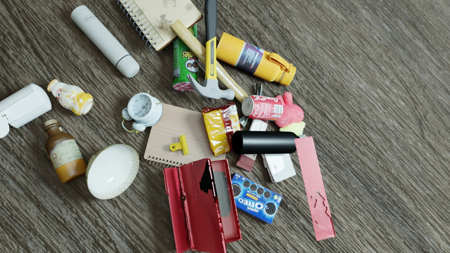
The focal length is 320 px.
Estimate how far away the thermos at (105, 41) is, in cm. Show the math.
Opposite edges: (74, 8), (135, 74)
Actual size across the line of sight ≈ 24.2 cm
Size in pixels = √((135 - 74)² + (74 - 8)²) = 90 px
Distance = focal length · actual size / size in pixels = 320 · 24.2 / 90 = 86.0 cm
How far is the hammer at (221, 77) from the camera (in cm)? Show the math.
Opposite edges: (177, 19), (257, 126)
Actual size across the line of sight ≈ 36.1 cm
Size in pixels = √((257 - 177)² + (126 - 19)²) = 134 px
Distance = focal length · actual size / size in pixels = 320 · 36.1 / 134 = 86.2 cm
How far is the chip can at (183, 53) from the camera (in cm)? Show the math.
Opposite edges: (193, 24), (192, 90)
Actual size across the line of sight ≈ 18.3 cm
Size in pixels = √((193 - 192)² + (90 - 24)²) = 66 px
Distance = focal length · actual size / size in pixels = 320 · 18.3 / 66 = 88.7 cm
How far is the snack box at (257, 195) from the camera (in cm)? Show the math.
Opposite edges: (231, 181), (278, 206)
Actual size across the line of sight ≈ 14.5 cm
Size in pixels = √((278 - 231)² + (206 - 181)²) = 53 px
Distance = focal length · actual size / size in pixels = 320 · 14.5 / 53 = 87.5 cm
